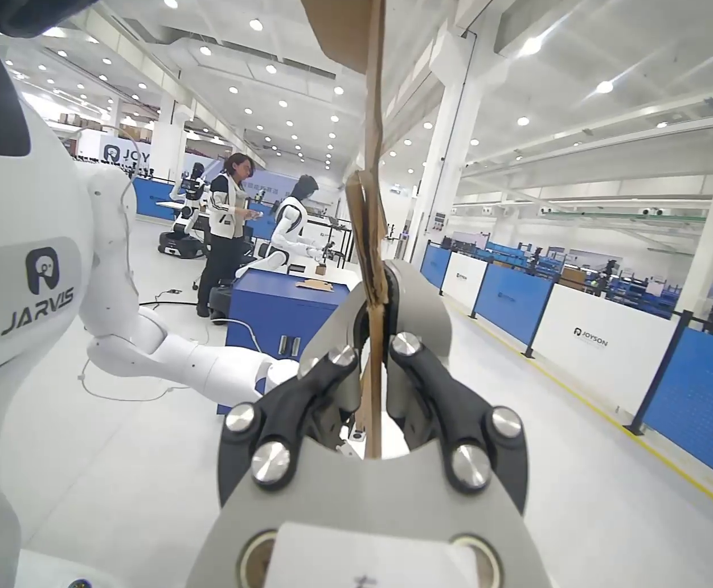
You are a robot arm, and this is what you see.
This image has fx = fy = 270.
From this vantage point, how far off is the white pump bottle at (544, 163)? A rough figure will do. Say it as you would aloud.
Not in this picture
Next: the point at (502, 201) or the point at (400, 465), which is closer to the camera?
The point at (400, 465)
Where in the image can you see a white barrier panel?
(592, 354)
